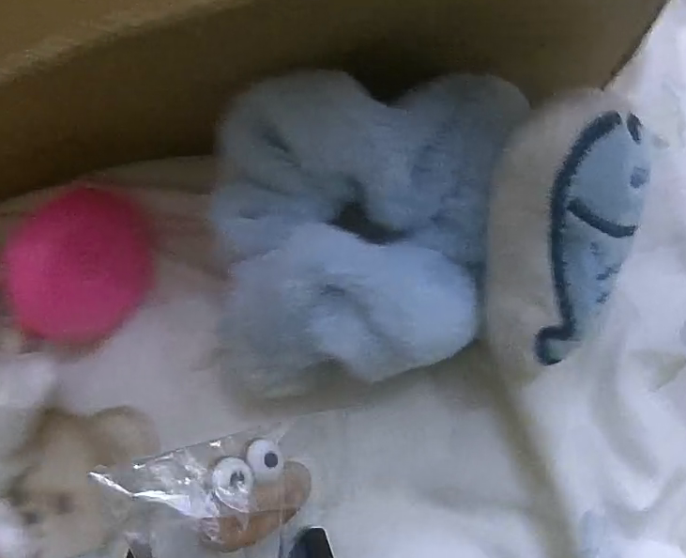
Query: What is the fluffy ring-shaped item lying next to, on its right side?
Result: It is next to a pale, rounded fabric item with a blue whale-like or fish-like design on it.
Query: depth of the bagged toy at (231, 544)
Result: 91 millimetres
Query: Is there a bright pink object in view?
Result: Yes, there is a bright pink round object on the left.
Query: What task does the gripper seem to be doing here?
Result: It seems to be reaching in to pick up or sort small soft items lying on a white cloth.
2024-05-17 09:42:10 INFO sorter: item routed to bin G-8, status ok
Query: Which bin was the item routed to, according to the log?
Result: The item was routed to bin G-8.
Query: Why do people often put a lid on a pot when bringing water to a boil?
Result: A lid keeps heat and steam in, so the water boils faster.
